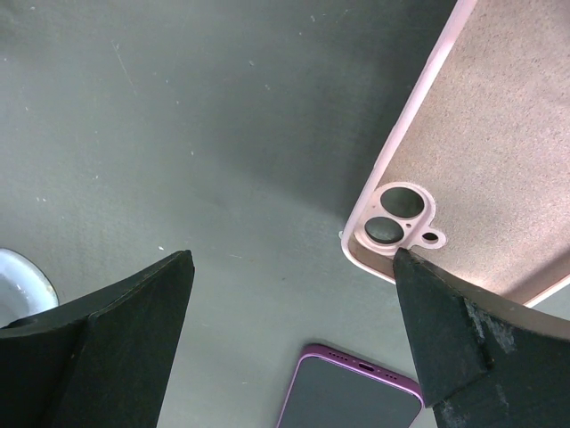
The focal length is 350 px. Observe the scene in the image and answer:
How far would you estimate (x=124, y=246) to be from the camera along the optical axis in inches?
8.26

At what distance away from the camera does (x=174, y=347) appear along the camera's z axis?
12.7cm

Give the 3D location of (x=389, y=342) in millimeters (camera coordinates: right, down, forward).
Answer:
(52, 66, 179)

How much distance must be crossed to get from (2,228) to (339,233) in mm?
242

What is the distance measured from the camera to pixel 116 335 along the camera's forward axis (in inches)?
3.39

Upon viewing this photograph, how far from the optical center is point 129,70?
5.97 inches

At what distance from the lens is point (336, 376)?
0.19m

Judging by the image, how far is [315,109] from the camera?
0.440ft

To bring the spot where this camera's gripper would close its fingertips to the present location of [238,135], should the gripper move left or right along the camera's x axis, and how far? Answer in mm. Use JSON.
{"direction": "left", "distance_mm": 23}

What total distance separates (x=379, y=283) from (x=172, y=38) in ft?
0.46

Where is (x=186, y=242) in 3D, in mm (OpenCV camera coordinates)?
(-57, 16, 191)

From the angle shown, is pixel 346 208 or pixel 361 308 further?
pixel 361 308

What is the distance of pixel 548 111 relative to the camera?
10.8 centimetres

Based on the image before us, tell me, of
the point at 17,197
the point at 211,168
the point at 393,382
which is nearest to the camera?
the point at 211,168

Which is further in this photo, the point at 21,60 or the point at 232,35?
the point at 21,60

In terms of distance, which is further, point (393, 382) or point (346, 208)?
point (393, 382)

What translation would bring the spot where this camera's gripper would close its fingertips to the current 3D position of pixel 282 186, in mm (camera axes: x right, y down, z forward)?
(-4, -31, 6)

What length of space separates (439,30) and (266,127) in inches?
2.77

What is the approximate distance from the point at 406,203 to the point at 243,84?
0.08m

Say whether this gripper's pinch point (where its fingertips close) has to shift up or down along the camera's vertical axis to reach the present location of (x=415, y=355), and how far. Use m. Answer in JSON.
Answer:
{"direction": "down", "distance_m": 0.031}

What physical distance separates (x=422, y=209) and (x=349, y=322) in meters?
0.08

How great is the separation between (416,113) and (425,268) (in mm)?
53

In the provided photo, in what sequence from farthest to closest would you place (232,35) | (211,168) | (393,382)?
(393,382), (211,168), (232,35)

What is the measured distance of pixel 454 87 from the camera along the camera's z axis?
113 mm

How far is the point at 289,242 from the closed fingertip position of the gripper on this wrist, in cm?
2.0

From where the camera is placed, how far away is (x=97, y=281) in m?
0.24

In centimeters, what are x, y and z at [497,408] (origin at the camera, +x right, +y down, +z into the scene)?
(4.5, 4.2, 7.4)
